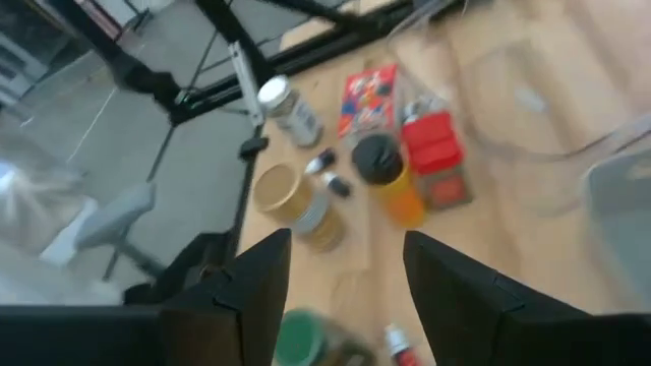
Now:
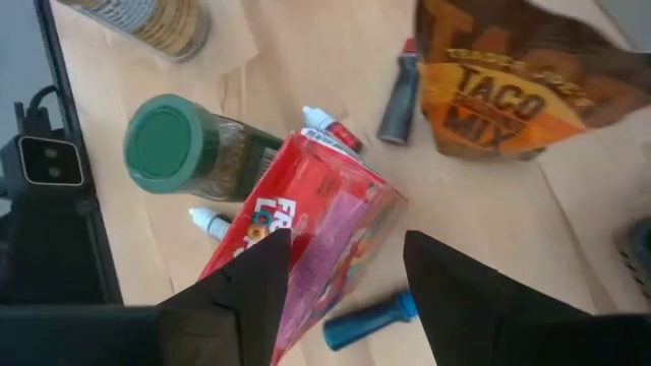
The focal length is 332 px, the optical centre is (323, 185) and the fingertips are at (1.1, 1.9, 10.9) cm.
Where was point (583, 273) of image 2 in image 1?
out of view
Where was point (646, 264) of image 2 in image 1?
out of view
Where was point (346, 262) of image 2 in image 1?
out of view
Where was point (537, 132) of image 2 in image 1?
out of view
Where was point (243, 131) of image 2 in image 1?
[342, 342]
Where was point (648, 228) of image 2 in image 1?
out of view
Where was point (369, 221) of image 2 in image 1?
out of view
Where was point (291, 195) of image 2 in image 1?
out of view
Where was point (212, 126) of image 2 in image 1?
[325, 338]
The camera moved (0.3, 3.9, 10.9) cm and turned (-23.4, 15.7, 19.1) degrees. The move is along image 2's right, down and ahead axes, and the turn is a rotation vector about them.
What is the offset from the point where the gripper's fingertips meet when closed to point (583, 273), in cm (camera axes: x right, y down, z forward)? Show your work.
Match in image 1: out of view, so can't triangulate
Depth by eye ≈ 18.0 cm
Right of the camera ≈ 14.3 cm
Down from the camera ≈ 4.9 cm
Offset = (right, down, depth) − fingertips = (14.3, 4.9, 18.0) − (1.1, 1.9, 10.9) = (13.2, 3.0, 7.1) cm
If I closed now, would that point be between the fingertips? no
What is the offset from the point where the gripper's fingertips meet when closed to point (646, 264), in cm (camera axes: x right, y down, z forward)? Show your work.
Match in image 1: out of view, so can't triangulate
Depth by eye ≈ 14.2 cm
Right of the camera ≈ 14.0 cm
Down from the camera ≈ 3.4 cm
Offset = (right, down, depth) − fingertips = (14.0, 3.4, 14.2) − (1.1, 1.9, 10.9) = (12.9, 1.5, 3.3) cm
If I closed now, would that point be between the fingertips? no
